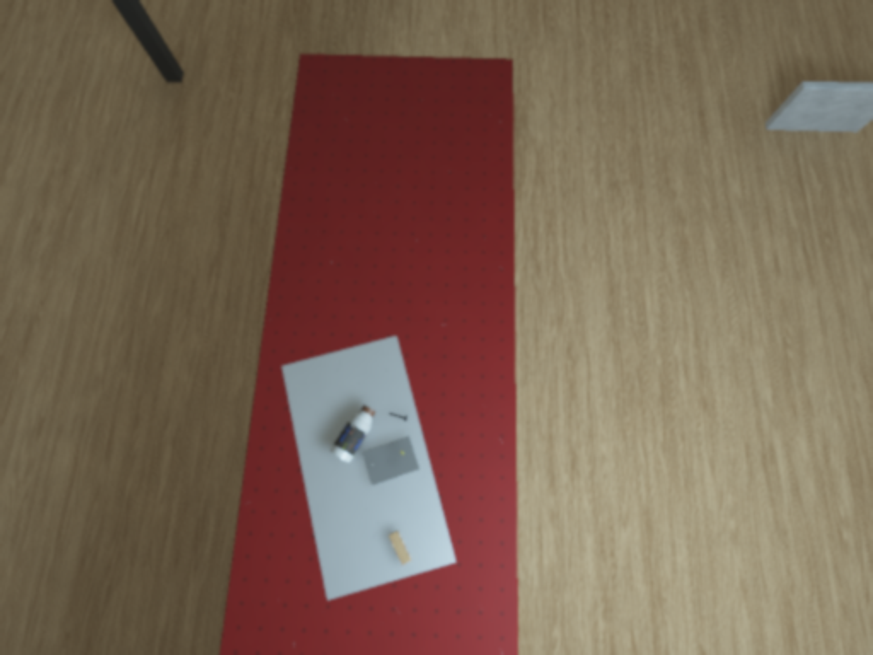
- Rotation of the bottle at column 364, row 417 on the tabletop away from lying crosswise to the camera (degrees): 59°
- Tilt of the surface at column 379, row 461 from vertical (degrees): 89°
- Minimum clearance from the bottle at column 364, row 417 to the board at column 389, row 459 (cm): 1.2 cm
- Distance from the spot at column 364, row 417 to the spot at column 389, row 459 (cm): 10.2 cm
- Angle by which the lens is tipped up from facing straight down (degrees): 17°
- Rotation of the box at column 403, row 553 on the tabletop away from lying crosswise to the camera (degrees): 63°
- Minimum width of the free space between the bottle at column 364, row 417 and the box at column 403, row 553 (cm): 15.8 cm
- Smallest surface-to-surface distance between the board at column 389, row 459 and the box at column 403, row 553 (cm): 9.5 cm
